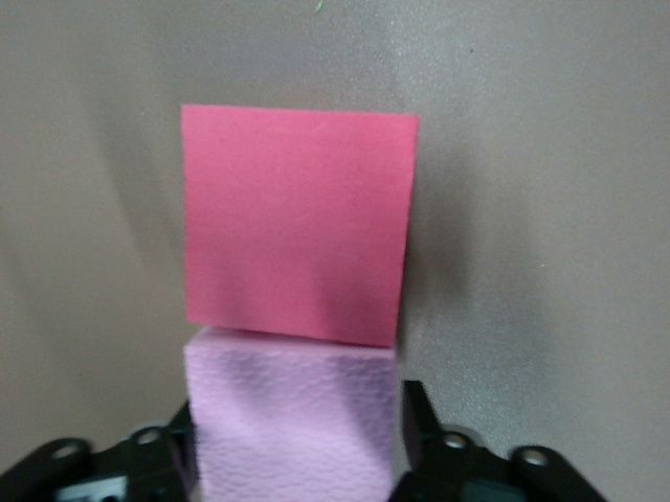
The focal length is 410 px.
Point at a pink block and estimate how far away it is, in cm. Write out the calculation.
Location: (294, 419)
Edges: (191, 415), (397, 415)
Size in the image = 397 - 191 = 206 px
Physical size ≈ 6.1 cm
Depth = focal length × physical size / size in the image = 410 × 6.1 / 206 = 12.1 cm
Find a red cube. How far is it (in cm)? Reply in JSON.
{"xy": [298, 231], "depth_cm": 10.4}
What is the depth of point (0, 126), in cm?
17.3
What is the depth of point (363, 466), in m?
0.12
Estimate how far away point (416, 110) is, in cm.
14.9
